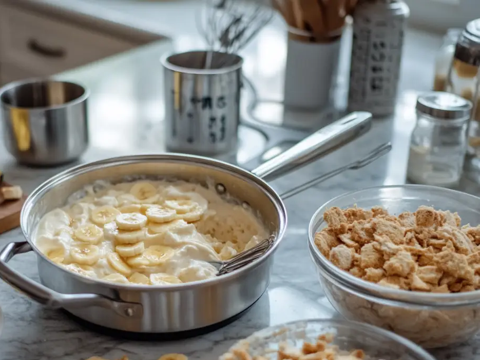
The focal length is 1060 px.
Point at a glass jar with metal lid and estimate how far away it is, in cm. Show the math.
Location: (439, 139)
Edges: (431, 185), (446, 93)
Span in the image = √((446 − 431)² + (185 − 93)²) = 93 px
Real span ≈ 10.5 cm
Depth = focal length × real span ÷ span in the image = 1060 × 10.5 ÷ 93 = 119.7 cm
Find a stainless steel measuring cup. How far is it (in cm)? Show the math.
Location: (202, 103)
Edges: (201, 154), (203, 52)
Span in the image = √((203 − 201)² + (154 − 52)²) = 102 px
Real span ≈ 12.4 cm
Depth = focal length × real span ÷ span in the image = 1060 × 12.4 ÷ 102 = 128.9 cm
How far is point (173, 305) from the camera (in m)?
0.94
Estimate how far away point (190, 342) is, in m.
0.98
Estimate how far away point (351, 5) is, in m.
1.33
